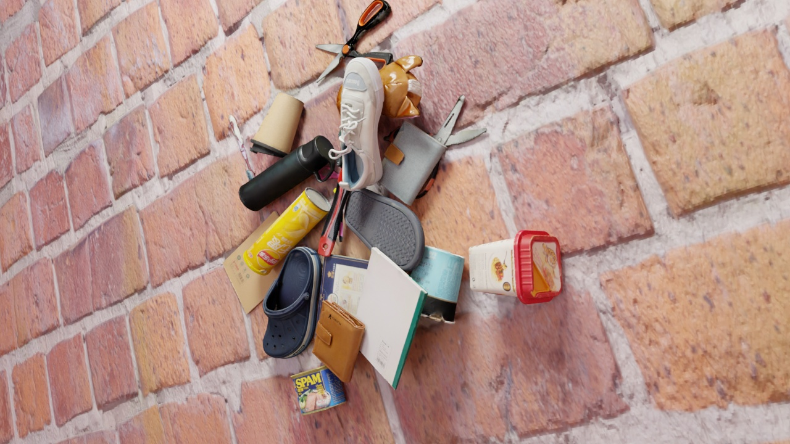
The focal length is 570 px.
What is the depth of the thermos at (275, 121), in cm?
124.1
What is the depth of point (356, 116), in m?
0.977
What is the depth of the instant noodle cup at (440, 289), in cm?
100.9
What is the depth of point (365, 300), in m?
1.099
